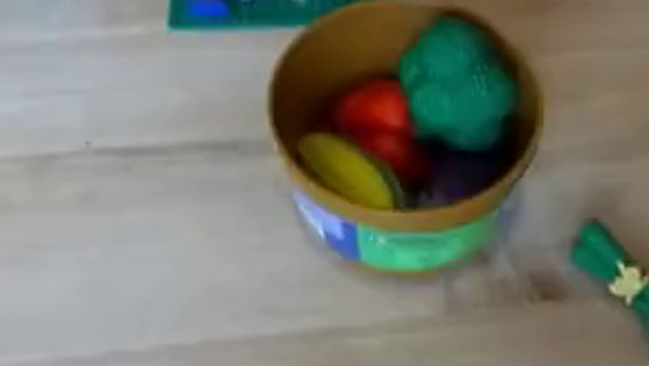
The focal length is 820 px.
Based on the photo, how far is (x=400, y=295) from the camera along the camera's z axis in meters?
0.473

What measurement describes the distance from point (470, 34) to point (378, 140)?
78 millimetres

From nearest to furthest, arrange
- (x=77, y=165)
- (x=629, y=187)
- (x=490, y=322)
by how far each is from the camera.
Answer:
1. (x=490, y=322)
2. (x=629, y=187)
3. (x=77, y=165)

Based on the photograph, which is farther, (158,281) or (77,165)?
(77,165)

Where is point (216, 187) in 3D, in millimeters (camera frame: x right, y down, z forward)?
(-65, 4, 524)

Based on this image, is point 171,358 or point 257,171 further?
point 257,171

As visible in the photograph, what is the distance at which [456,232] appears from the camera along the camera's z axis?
41.4 cm

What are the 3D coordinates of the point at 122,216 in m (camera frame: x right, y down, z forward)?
(-0.120, 0.022, 0.518)

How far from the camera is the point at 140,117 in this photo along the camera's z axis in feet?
1.829

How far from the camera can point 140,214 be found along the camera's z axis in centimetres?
51.8

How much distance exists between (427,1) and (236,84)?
163 millimetres

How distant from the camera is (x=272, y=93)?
436 millimetres

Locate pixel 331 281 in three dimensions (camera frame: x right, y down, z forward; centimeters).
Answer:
(0.4, 5.8, 48.2)

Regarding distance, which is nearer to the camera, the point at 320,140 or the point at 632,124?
the point at 320,140

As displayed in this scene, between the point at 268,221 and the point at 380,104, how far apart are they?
0.103 m

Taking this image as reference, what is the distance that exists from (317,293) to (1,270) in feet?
0.603

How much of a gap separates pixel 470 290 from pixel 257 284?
0.125 meters

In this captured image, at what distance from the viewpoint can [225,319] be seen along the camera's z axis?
0.475 metres

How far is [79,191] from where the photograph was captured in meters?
0.531

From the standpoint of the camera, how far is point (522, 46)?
0.566m

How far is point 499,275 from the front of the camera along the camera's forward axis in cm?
47.4

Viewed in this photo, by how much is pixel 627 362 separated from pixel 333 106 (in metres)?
0.225

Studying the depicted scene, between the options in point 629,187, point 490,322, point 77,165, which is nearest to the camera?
point 490,322
